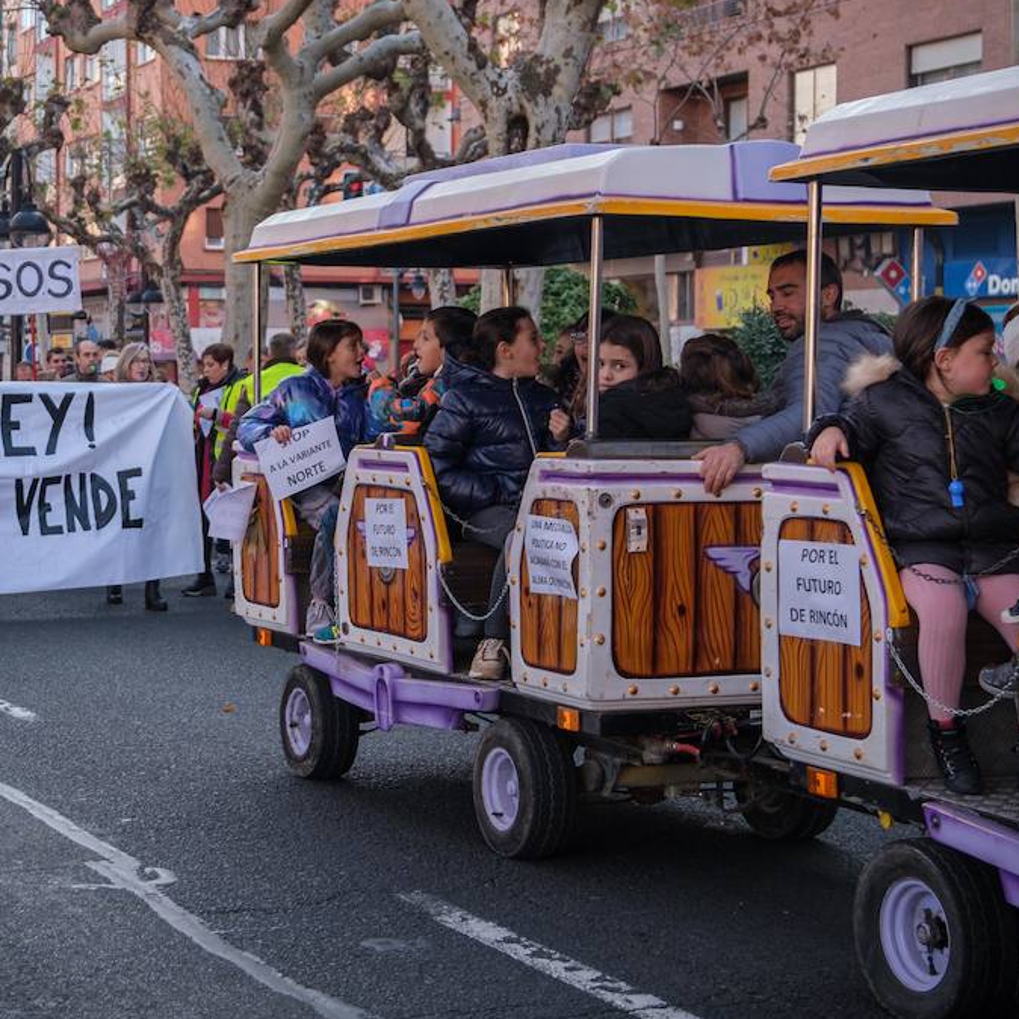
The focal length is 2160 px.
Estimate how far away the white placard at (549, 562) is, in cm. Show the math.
Opposite edges: (549, 516), (549, 596)
True span ≈ 26.8 cm
Span in the image = 596 - 516 = 80 px
Distance from the camera = focal length · true span / span in the image = 2160 · 26.8 / 80 = 723.6 cm
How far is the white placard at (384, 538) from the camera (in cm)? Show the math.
Opposite edges: (384, 496), (384, 570)
True span ≈ 29.4 cm
Span in the image = 570 - 496 = 74 px
Distance from the camera = focal length · true span / span in the image = 2160 · 29.4 / 74 = 858.2 cm
